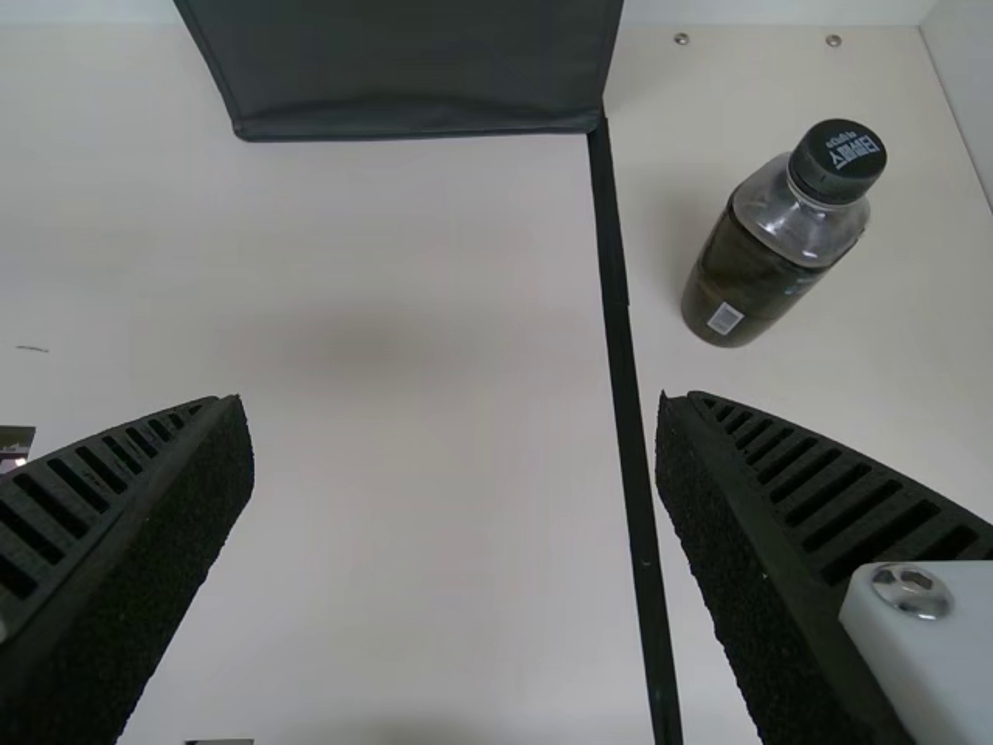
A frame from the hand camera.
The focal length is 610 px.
### The bottle: how long?
0.163 metres.

### how wide would u say the dark cap is
0.039 metres.

